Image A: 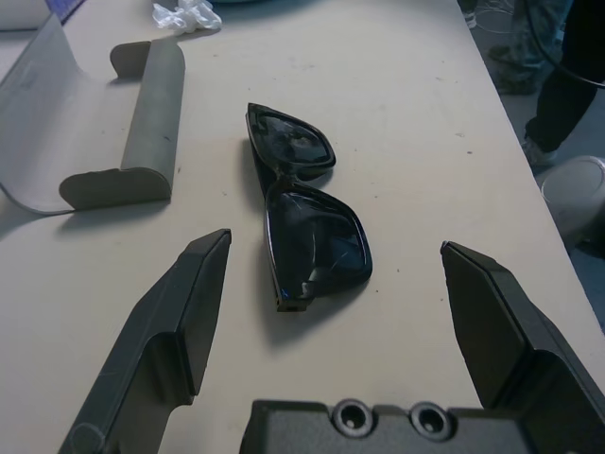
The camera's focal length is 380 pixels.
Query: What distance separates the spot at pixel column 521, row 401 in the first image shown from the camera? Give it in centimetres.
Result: 8.4 cm.
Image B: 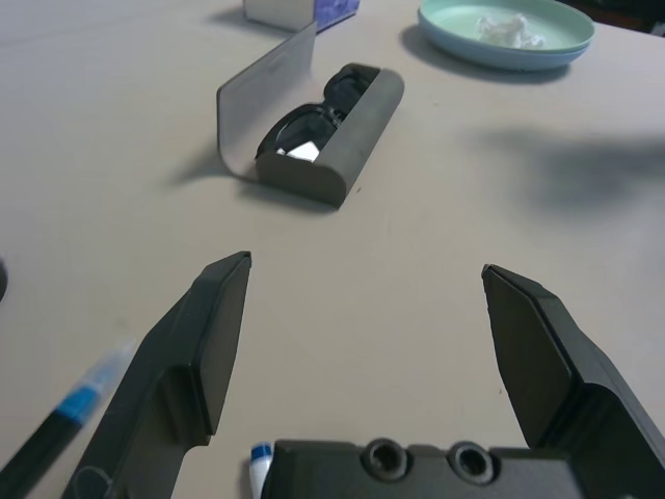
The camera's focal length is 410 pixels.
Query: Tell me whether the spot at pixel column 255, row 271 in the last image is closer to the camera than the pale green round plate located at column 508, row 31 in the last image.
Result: Yes.
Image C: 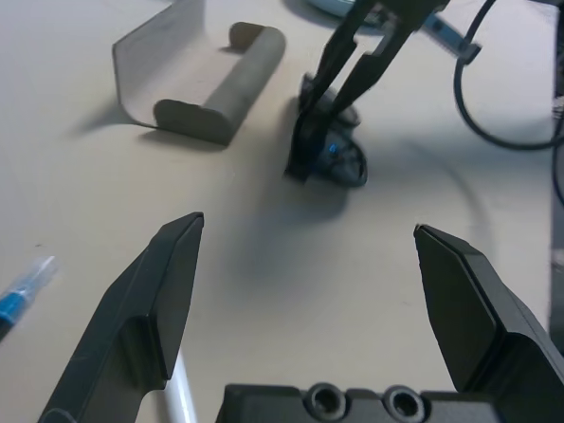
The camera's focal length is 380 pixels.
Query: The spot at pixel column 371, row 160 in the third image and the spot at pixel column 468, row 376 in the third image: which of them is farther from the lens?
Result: The spot at pixel column 371, row 160 in the third image.
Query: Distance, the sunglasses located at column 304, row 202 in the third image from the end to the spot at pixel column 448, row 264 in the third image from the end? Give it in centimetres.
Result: 11.0 cm.
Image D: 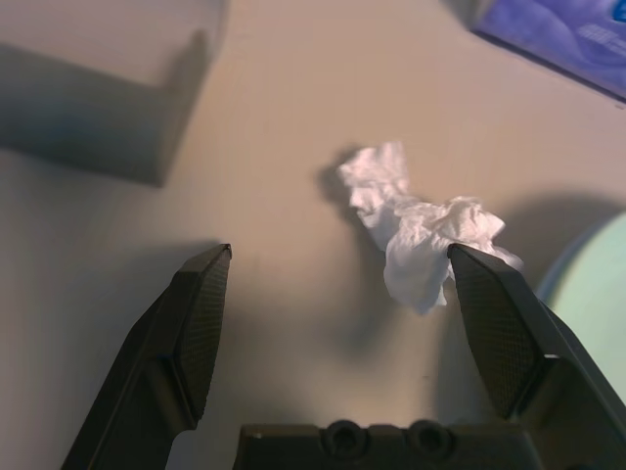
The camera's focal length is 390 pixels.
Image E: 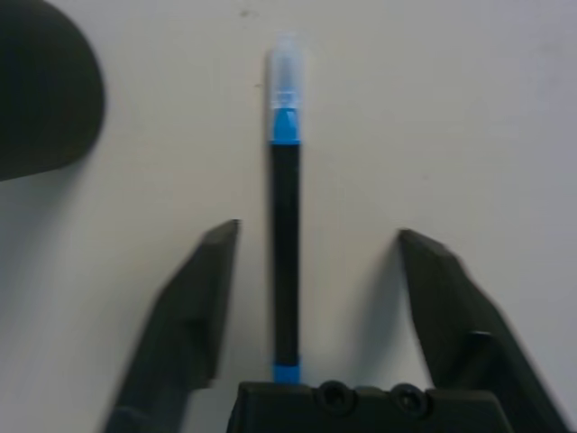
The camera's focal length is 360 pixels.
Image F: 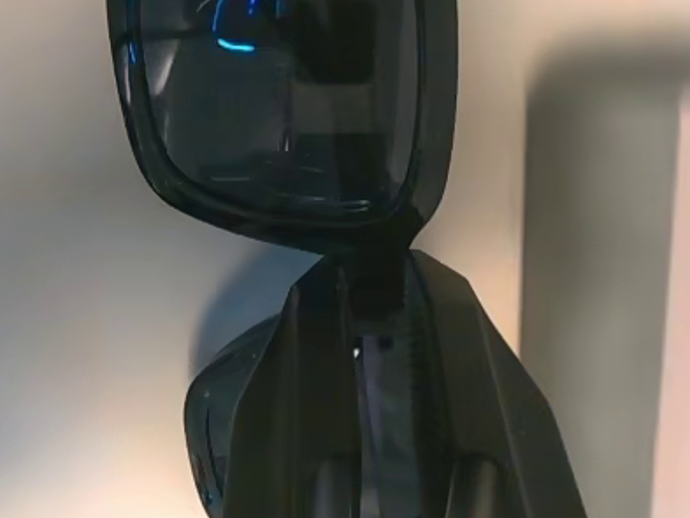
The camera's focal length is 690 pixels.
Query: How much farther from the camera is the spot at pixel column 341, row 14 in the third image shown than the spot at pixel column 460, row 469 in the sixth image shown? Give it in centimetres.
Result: 38.6 cm.
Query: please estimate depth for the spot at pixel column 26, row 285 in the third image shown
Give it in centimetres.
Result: 19.5 cm.
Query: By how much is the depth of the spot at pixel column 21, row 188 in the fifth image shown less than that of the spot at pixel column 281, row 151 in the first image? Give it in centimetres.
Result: 8.1 cm.
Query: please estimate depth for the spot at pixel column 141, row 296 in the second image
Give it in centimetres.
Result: 21.4 cm.
